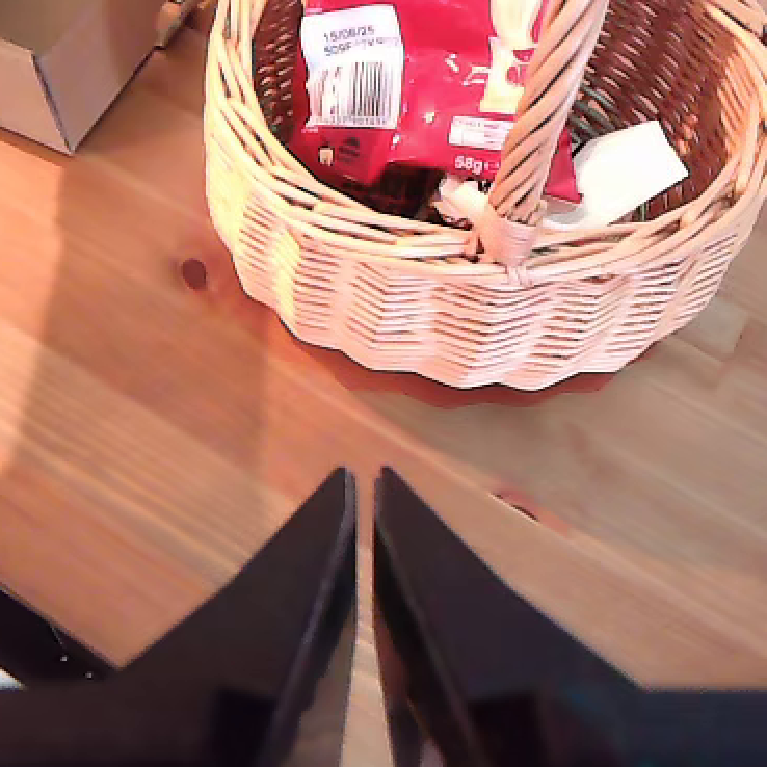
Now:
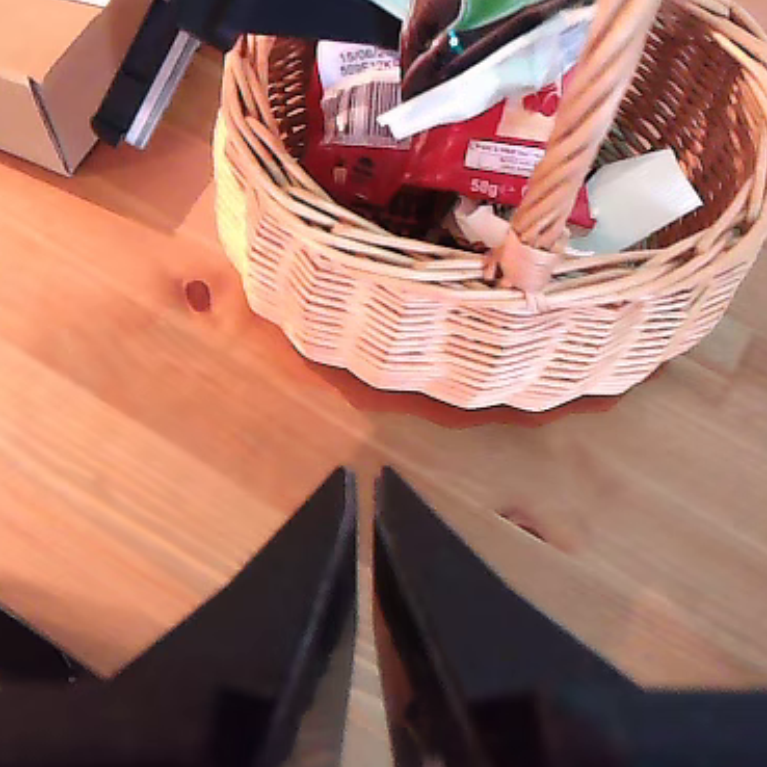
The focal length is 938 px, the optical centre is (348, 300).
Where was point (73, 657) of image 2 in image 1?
[64, 632]
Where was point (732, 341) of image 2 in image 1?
[728, 324]
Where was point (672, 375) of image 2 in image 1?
[666, 357]
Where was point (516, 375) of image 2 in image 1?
[506, 352]
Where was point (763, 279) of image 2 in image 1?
[761, 263]
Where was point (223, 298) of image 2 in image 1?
[218, 277]
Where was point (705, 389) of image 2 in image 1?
[700, 372]
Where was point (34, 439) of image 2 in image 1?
[29, 416]
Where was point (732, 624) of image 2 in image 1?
[725, 606]
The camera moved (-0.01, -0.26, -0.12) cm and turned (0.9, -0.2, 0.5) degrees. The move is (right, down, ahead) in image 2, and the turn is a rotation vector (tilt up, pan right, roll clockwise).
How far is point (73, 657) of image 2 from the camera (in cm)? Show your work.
In image 1: (64, 632)
Lens distortion: small
With the camera's turn undone = (64, 632) rotated by (-0.9, 0.2, -0.5) degrees = (69, 651)
Disparity in y = 651 - 657 = -6 px, too small to triangulate
Depth: about 35.2 cm
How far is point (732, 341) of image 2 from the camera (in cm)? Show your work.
In image 1: (728, 324)
Lens distortion: small
With the camera's turn undone = (728, 324) rotated by (-0.9, 0.2, -0.5) degrees = (732, 335)
Disparity in y = 335 - 341 = -6 px, too small to triangulate
Depth: about 43.1 cm
